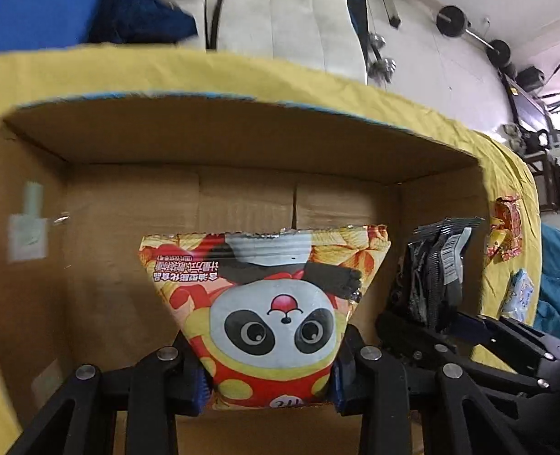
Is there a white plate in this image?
Nope.

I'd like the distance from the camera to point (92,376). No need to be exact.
6 centimeters.

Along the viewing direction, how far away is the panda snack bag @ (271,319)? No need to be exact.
8 centimeters.

